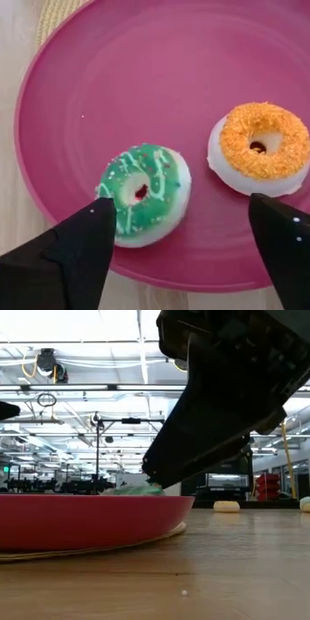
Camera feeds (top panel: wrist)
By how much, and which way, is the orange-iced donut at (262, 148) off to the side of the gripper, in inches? 1.6 inches to the right
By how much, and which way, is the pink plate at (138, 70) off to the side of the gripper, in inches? 0.9 inches to the left
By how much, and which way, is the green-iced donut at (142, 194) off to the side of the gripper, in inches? 0.7 inches to the left
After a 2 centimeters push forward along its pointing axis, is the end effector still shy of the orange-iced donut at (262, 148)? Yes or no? yes
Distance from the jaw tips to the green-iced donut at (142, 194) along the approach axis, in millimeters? 17 millimeters
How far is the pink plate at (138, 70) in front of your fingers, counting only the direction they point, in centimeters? 9.6 centimeters
